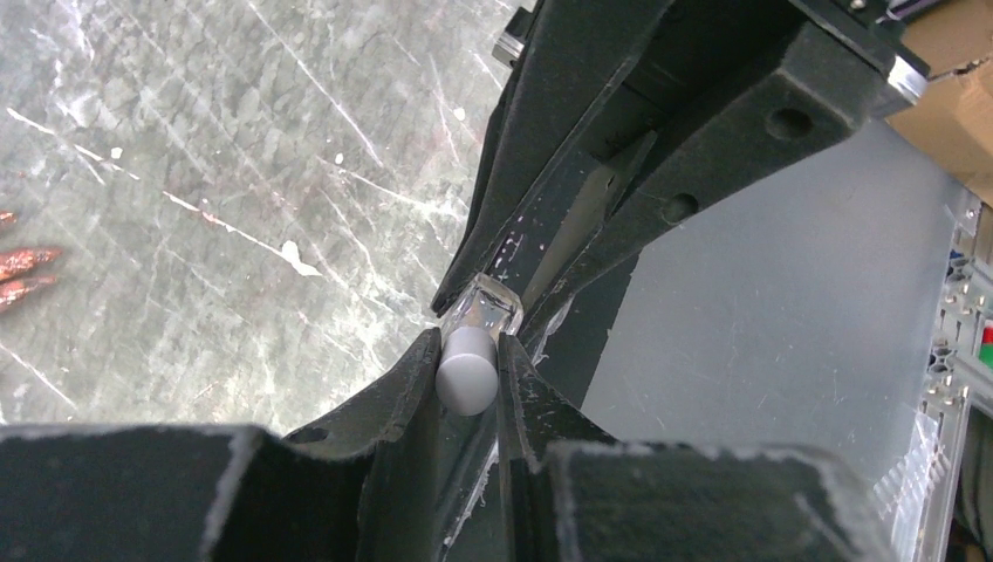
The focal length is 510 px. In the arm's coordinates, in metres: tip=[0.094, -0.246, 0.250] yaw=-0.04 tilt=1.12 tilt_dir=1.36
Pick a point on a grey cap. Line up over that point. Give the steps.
Grey cap: pixel (466, 374)
Going straight down, the gripper lands at: (377, 370)
Offset right in the image: about -0.011 m, ignoring height (the point only appears right of the landing spot because of the viewpoint)
Offset up in the image: about -0.010 m
Image right, in the arm's axes = (cos(yaw), sin(yaw)) = (cos(-0.04), sin(-0.04)) = (0.999, -0.040)
Image up, in the arm's axes = (-sin(yaw), cos(yaw)) = (0.040, 0.999)
Move = offset right * image right + offset up * image up = -0.011 * (0.999, -0.040) + (-0.010) * (0.040, 0.999) = (-0.011, -0.010) m
New position = tip + move = (0.094, -0.246) + (-0.011, -0.010) = (0.083, -0.256) m
Length of the move = sqrt((-0.011)^2 + (-0.010)^2) = 0.015 m
Lined up before moving (within 0.02 m)? 0.015 < 0.02, so yes
